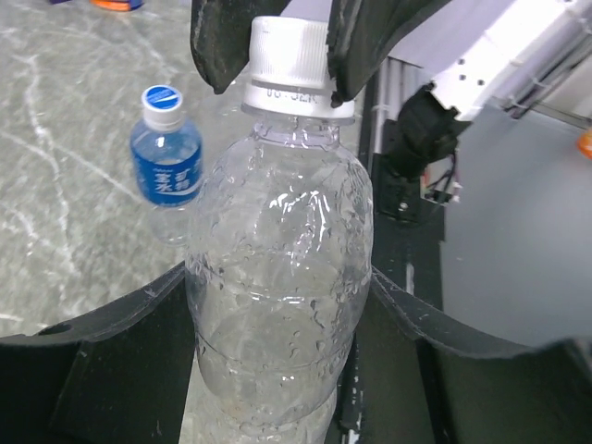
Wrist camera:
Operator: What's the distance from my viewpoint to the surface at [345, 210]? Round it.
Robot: 10 centimeters from the camera.
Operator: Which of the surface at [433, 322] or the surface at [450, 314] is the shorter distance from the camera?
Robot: Closer: the surface at [433, 322]
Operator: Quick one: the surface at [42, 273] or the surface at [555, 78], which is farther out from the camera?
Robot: The surface at [555, 78], it's more distant.
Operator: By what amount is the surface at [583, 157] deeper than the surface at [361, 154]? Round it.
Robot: Just about 14 centimeters.
